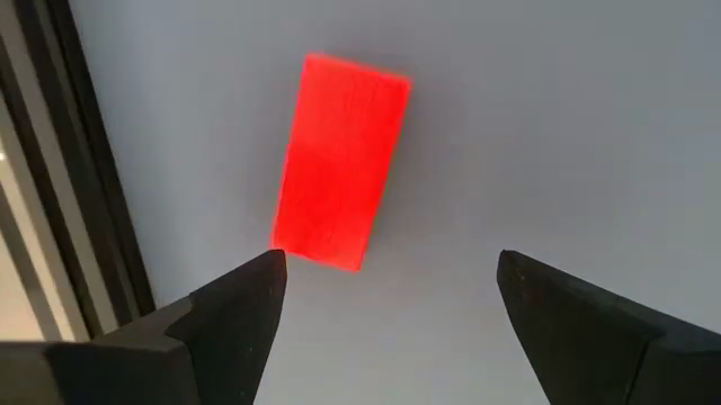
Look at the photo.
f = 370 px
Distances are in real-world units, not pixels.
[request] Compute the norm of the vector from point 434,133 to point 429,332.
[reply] 7.4 centimeters
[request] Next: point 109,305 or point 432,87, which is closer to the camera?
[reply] point 432,87
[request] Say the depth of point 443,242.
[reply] 12.7 centimeters
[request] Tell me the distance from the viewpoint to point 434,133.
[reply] 11.7 centimeters
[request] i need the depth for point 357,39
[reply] 11.1 centimeters
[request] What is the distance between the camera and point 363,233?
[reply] 11.0 centimeters
